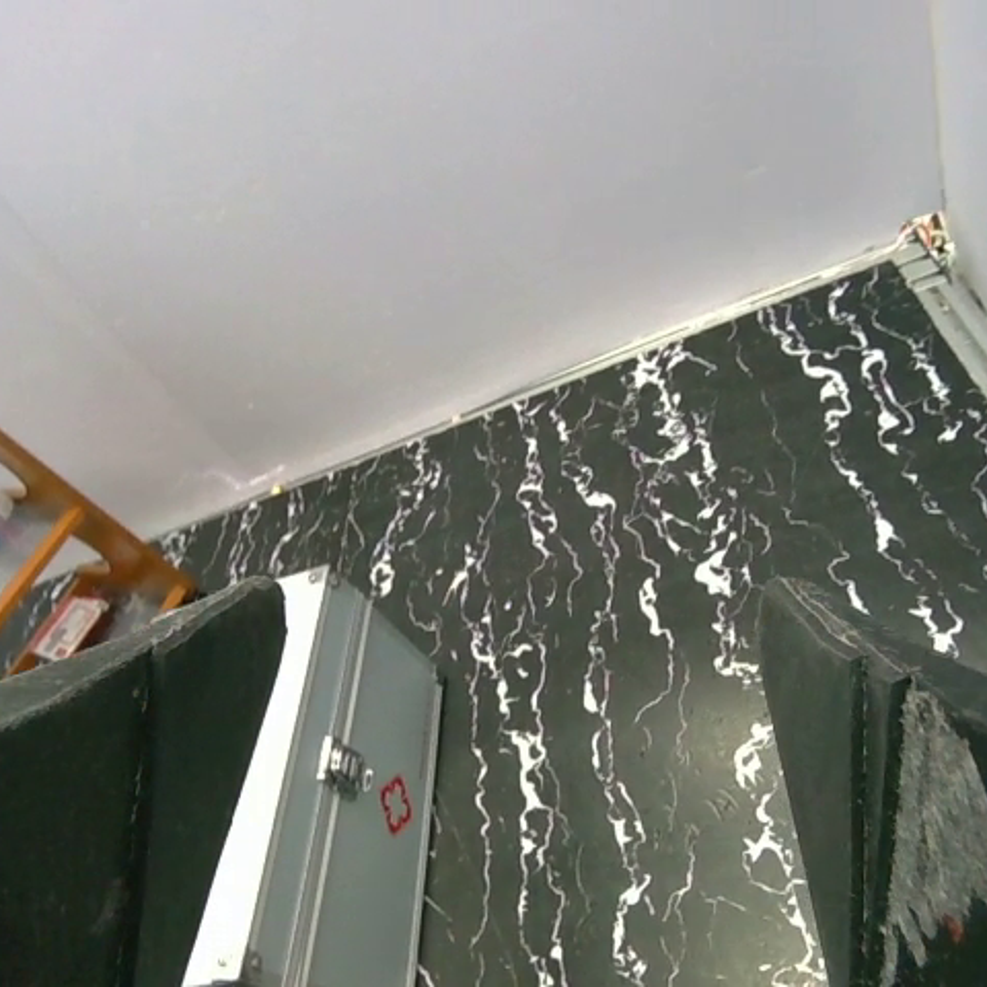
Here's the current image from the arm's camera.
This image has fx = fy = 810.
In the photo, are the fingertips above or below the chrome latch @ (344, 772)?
Above
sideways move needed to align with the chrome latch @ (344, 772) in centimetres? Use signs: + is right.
-12.0
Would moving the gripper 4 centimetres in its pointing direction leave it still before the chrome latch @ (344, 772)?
Yes
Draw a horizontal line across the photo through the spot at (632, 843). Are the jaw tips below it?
No
